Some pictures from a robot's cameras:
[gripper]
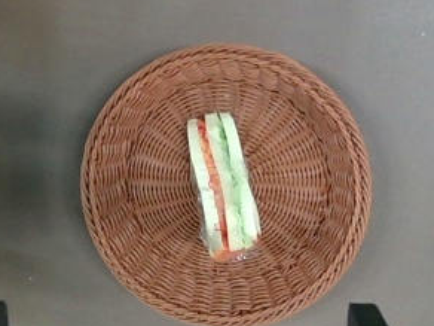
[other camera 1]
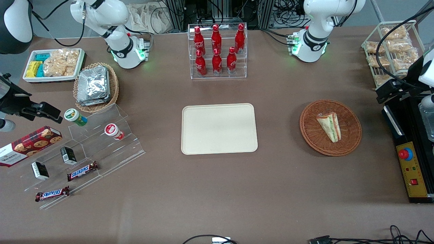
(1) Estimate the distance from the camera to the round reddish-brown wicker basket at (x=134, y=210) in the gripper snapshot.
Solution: 64.3 cm.
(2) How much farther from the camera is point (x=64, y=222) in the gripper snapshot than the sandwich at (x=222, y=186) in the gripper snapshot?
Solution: 12.2 cm.
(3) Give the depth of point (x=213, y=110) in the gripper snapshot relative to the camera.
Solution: 60.9 cm.
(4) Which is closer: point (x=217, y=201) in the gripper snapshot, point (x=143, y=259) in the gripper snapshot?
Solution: Point (x=217, y=201) in the gripper snapshot.
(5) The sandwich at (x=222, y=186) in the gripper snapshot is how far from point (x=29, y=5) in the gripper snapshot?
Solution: 29.4 cm.
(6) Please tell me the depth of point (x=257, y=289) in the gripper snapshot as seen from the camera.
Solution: 62.3 cm.
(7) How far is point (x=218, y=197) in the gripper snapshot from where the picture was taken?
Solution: 53.9 cm.
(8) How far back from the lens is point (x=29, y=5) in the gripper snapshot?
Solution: 61.8 cm.
